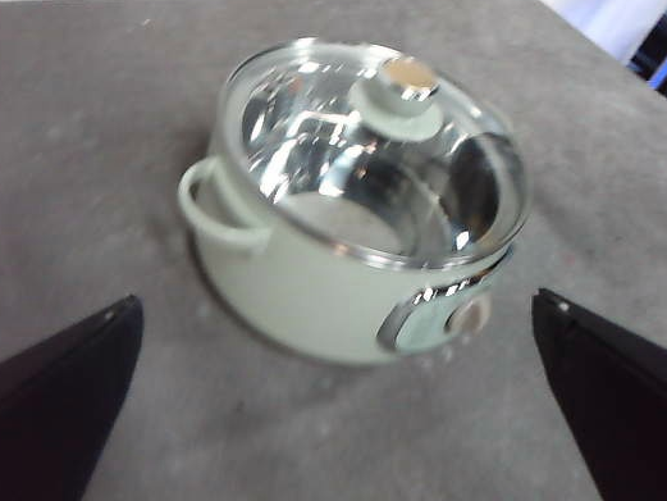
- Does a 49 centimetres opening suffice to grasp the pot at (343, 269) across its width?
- Yes.
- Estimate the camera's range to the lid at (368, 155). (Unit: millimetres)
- 521 millimetres or so.
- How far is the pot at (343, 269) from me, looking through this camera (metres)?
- It's 0.355 metres away.
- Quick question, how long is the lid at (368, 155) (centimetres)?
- It's about 23.0 centimetres long.
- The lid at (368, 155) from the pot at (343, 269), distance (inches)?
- Roughly 7.3 inches in a straight line.
